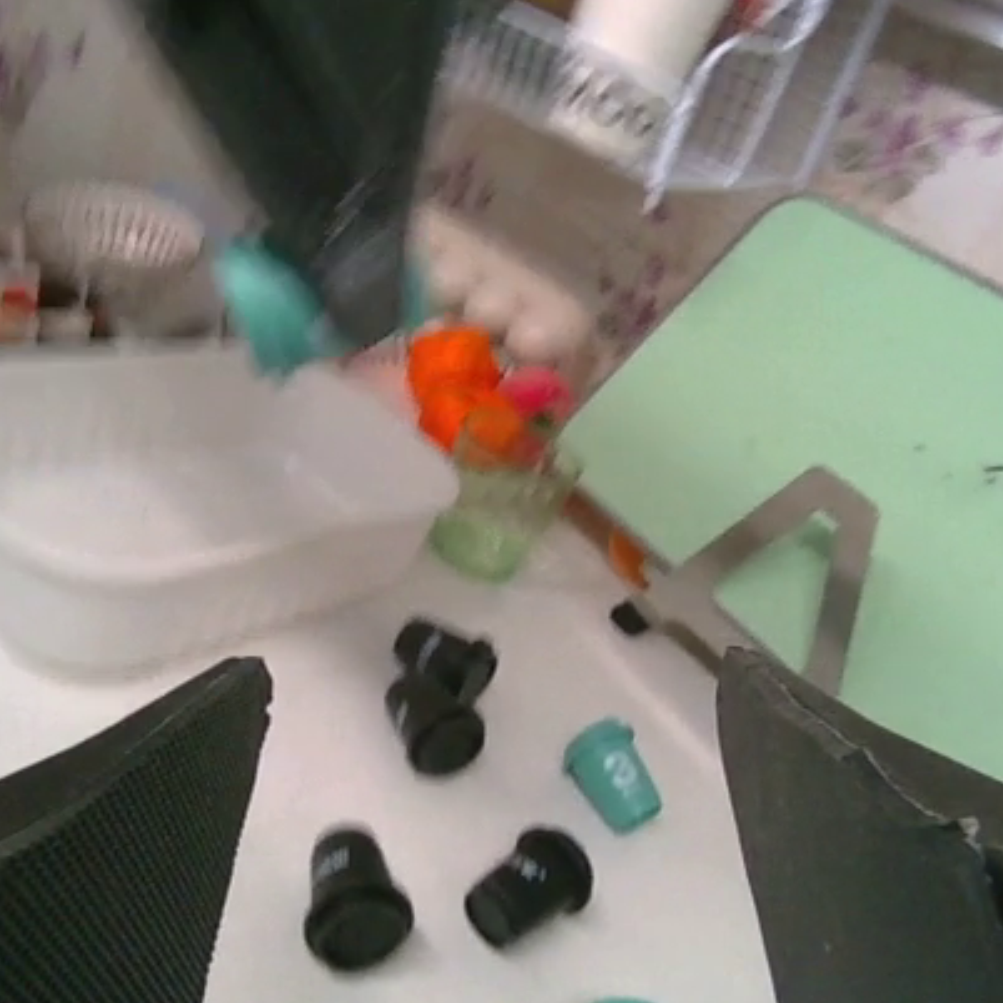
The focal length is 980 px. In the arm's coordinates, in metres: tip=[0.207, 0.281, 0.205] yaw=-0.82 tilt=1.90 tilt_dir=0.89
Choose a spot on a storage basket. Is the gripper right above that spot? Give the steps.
Storage basket: at (158, 517)
Spot straight below the gripper: below the image
Error right in the image ≈ -0.107 m
Error up in the image ≈ 0.322 m
Image right, in the arm's axes = (cos(yaw), sin(yaw)) = (cos(-0.82), sin(-0.82)) = (0.682, -0.731)
Image up, in the arm's axes = (-sin(yaw), cos(yaw)) = (0.731, 0.682)
Move = error right * image right + error up * image up = -0.107 * (0.682, -0.731) + 0.322 * (0.731, 0.682) = (0.162, 0.298) m
Target = tip + move = (0.207, 0.281) + (0.162, 0.298) = (0.369, 0.579) m
Length of the move = sqrt(0.162^2 + 0.298^2) = 0.339 m
Lined up (within 0.02 m)? 0.339 >= 0.02, so no
